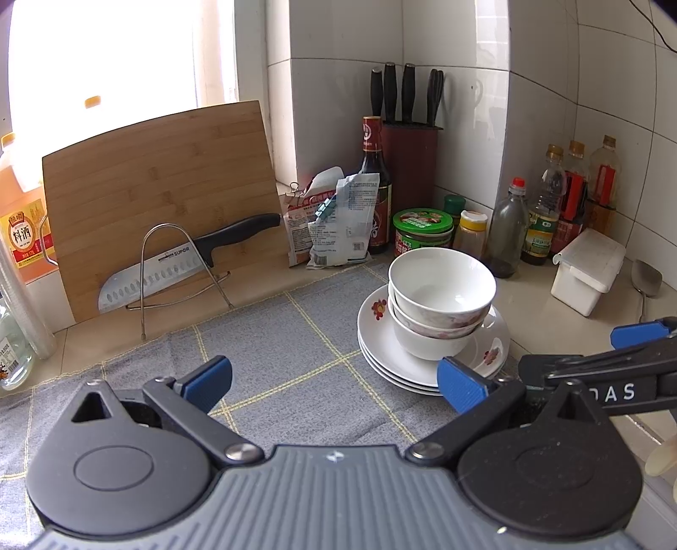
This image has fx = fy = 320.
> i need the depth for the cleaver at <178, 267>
It's 15.5 in away.
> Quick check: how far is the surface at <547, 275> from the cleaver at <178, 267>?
Best guess: 24.7 in.
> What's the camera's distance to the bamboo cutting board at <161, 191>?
Approximately 14.8 in.
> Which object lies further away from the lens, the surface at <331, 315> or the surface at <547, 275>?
the surface at <547, 275>
